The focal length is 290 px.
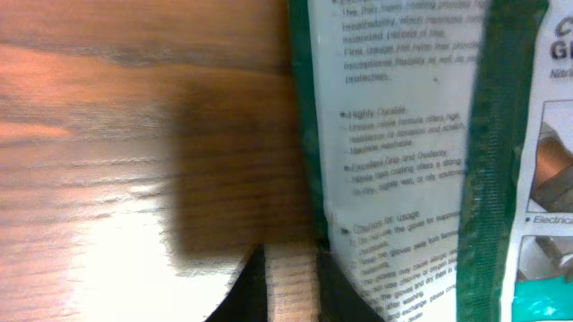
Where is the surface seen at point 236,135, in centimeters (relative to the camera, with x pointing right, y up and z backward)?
(-1.5, 0.8, -9.4)

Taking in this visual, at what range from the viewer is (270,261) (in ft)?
0.343

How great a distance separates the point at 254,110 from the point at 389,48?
4.6 cm

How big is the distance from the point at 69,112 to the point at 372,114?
92 millimetres

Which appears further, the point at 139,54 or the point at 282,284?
the point at 282,284

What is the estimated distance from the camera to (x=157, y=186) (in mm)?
93

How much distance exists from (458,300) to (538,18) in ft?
0.343

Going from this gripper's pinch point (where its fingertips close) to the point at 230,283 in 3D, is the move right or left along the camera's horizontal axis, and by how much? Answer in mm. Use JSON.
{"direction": "left", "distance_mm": 19}

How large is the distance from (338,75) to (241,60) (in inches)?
1.21

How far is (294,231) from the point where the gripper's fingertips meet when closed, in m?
0.014

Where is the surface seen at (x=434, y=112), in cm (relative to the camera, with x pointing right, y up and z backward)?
(5.1, 1.6, -9.8)

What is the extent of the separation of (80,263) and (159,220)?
28 mm

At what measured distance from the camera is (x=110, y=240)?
0.093 m

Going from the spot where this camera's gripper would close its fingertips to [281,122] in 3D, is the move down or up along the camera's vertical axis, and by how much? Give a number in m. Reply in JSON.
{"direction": "up", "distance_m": 0.047}

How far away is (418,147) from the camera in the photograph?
0.099 m

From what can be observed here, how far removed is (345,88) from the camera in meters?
0.091

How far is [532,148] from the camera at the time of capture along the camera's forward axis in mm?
104

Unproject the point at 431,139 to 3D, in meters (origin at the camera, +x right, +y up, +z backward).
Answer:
(0.051, 0.007, -0.100)

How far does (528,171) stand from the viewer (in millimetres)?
106

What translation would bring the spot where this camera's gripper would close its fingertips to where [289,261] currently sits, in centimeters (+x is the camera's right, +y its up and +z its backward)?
(0.2, -0.2, -1.1)

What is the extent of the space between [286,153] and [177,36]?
0.162 feet

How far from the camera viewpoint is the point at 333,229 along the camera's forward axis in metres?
0.099

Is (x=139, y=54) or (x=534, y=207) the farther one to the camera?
(x=534, y=207)

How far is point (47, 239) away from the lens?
0.089m
